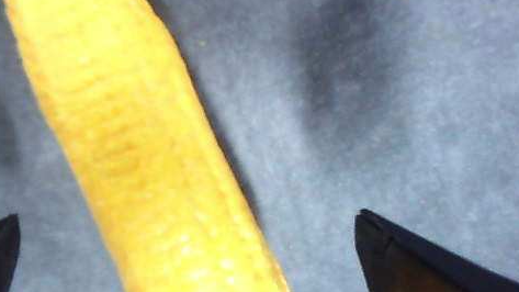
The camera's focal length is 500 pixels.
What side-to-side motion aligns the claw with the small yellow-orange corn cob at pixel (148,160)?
left by 10 mm
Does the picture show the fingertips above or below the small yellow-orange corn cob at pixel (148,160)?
below
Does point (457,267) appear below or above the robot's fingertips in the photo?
below
